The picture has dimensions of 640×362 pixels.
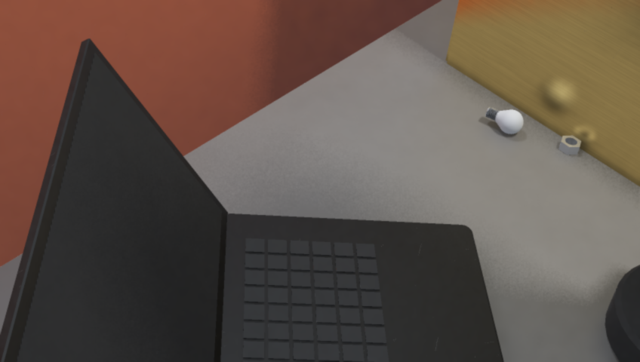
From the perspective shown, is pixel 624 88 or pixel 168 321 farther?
pixel 624 88

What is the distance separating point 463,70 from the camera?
1.077m

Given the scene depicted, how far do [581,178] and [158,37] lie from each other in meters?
0.517

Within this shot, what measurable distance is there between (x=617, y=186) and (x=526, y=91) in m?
0.144

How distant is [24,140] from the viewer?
1040 millimetres

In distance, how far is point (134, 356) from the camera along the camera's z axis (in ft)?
1.976

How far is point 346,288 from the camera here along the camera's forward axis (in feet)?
2.571

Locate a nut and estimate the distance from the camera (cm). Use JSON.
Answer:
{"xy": [570, 145], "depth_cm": 97.6}

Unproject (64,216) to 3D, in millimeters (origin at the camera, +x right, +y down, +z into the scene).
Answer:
(-158, 22, 591)

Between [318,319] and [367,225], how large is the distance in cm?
12.3

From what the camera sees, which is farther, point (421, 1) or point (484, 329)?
point (421, 1)

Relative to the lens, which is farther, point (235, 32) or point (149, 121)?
point (235, 32)

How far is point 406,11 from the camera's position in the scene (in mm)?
1623

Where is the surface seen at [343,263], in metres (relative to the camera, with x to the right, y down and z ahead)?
(0.019, 0.070, 0.805)

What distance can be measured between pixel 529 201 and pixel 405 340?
238mm

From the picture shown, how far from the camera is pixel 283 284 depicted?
2.556 ft

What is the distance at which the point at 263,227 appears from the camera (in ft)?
2.725

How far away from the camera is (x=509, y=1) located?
0.990m
